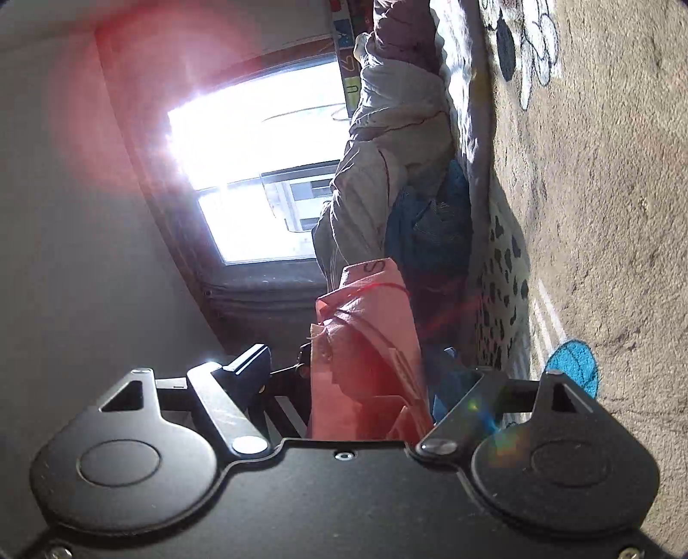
More than 1 m between the camera and the point at (236,206)?
Answer:
Yes
Of the red shopping bag at (366,344) and the point at (79,381), which one is farther from the camera?
Answer:
The point at (79,381)
Please compute the straight-line distance between the point at (508,84) and the red shopping bag at (366,344). Give it in metres.
Answer:
0.29 m
Please determine how far apart the point at (247,323) and the point at (333,127) are. Give it in metres.
Answer:
1.84 m
how far apart the point at (236,206) and the point at (262,233)
Give it in metres.
Answer:
0.27 m
I want to know how far the point at (437,76) is from the camera. Give it in metres.
Answer:
0.65 m
Which of the two, the point at (508,84) or the point at (333,127), is further from the camera?
Answer:
The point at (333,127)
